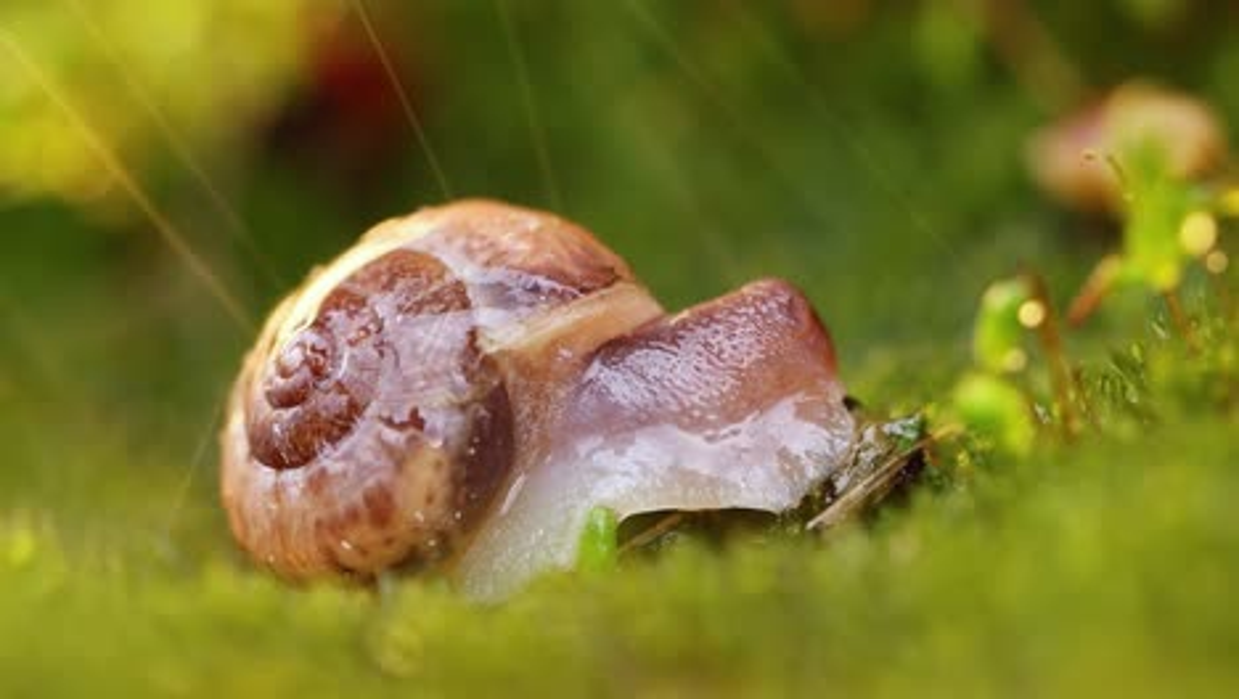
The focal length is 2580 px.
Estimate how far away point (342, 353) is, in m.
0.141
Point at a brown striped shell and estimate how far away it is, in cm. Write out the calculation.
Location: (398, 387)
Endpoints: (255, 552), (541, 218)
Size in the image = sqrt((541 - 255)^2 + (552 - 218)^2) = 440 px
Actual size: about 2.4 cm
Depth = focal length * actual size / size in the image = 2580 * 2.4 / 440 = 14.1 cm
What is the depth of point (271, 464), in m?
0.142
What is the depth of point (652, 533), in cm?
13.9
